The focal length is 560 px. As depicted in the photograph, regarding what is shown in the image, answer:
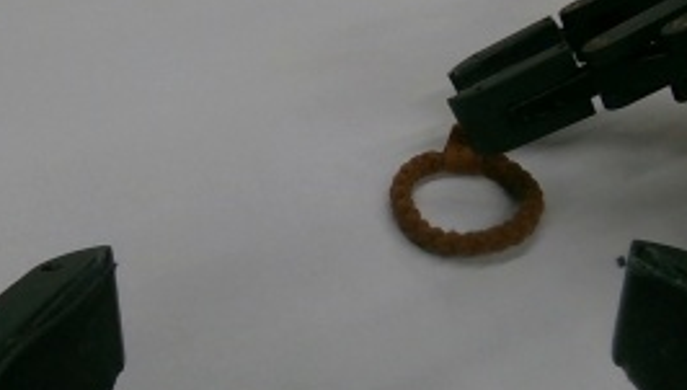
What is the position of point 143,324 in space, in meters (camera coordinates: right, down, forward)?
(-0.060, 0.039, 0.162)

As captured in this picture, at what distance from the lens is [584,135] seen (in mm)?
238

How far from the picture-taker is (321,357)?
6.22 inches

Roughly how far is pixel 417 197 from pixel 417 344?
6.1 cm

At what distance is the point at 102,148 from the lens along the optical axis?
21.6cm

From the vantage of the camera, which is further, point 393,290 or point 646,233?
point 646,233

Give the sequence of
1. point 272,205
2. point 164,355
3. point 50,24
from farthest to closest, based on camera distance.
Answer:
1. point 50,24
2. point 272,205
3. point 164,355

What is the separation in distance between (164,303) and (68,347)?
99 mm

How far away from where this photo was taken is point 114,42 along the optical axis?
0.889ft

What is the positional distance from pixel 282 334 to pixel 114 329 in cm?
8.3

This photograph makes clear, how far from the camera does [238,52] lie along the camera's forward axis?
0.270 meters

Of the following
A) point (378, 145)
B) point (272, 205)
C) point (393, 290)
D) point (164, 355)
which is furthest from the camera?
point (378, 145)

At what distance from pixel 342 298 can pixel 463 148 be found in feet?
0.259

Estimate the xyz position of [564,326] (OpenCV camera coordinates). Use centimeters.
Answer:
(6.6, 4.0, 17.1)

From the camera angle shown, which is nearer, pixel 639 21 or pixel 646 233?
pixel 639 21

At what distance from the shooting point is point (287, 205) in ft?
0.657

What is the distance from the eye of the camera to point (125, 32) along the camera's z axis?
10.93 inches

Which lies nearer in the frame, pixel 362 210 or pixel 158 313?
pixel 158 313

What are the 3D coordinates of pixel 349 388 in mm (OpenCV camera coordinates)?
(2, 54, 152)

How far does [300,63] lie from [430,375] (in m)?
0.162

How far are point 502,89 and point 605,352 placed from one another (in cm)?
8.6

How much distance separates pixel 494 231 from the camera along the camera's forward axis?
189 millimetres

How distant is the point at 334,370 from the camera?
0.155 metres
